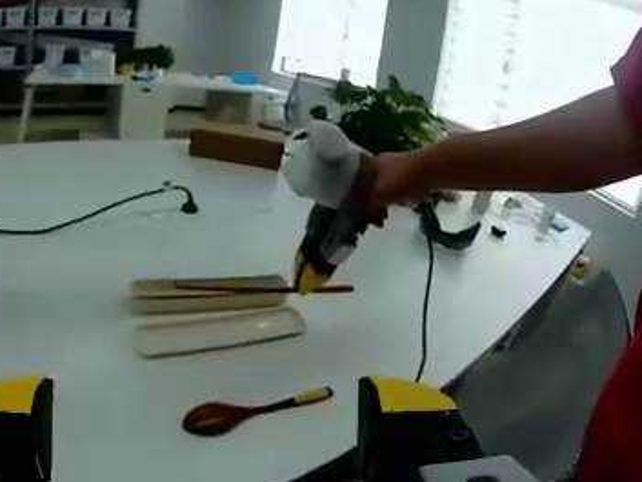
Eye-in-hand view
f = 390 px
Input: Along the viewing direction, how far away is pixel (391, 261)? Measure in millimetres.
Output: about 825mm
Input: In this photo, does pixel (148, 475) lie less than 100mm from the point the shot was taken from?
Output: no
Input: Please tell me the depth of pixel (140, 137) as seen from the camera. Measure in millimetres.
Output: about 2841mm
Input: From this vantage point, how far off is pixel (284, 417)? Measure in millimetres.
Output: about 406mm
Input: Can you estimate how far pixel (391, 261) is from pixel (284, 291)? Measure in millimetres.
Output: about 312mm
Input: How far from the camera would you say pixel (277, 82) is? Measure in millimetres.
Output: about 4588mm
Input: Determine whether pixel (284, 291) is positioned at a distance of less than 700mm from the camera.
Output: yes
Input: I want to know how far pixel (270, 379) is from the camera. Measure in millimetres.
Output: about 454mm
